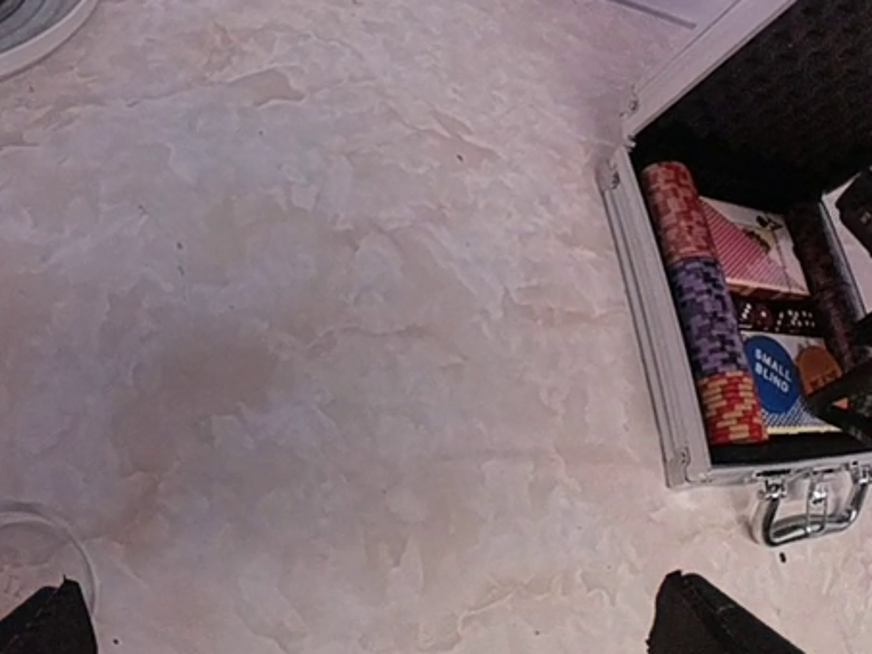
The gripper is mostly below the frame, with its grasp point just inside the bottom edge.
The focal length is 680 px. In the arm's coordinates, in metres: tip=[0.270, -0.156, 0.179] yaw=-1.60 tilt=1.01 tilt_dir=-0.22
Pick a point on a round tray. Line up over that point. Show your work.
Round tray: pixel (35, 18)
Spot straight below the gripper: (242, 640)
Gap right in the image ≈ -0.148 m
Gap up in the image ≈ 0.311 m
Image right, in the arm's axes = (cos(yaw), sin(yaw)) = (cos(-1.60), sin(-1.60)) = (-0.029, -1.000)
Image up, in the arm's axes = (-sin(yaw), cos(yaw)) = (1.000, -0.029)
Move = gap right * image right + gap up * image up = -0.148 * (-0.029, -1.000) + 0.311 * (1.000, -0.029) = (0.315, 0.139) m
New position = tip + move = (0.270, -0.156) + (0.315, 0.139) = (0.585, -0.017) m
Length of the move = sqrt(0.315^2 + 0.139^2) = 0.344 m
Lined up before the move (within 0.02 m)? 0.344 >= 0.02, so no
